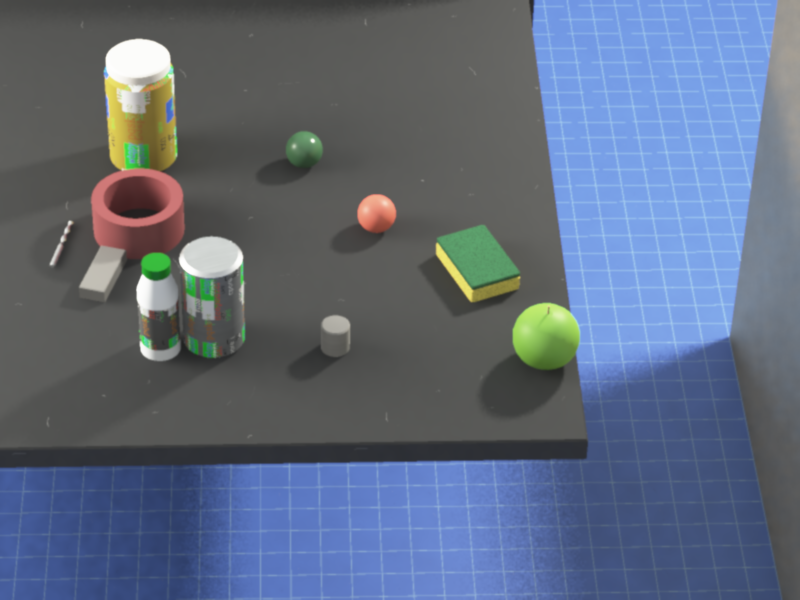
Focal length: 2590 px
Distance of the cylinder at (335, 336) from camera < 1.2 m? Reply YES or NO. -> NO
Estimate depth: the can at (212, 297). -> 2.71 m
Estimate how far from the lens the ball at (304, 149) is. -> 2.99 m
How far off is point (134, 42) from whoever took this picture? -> 2.96 m
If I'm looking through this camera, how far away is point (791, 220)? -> 3.28 m
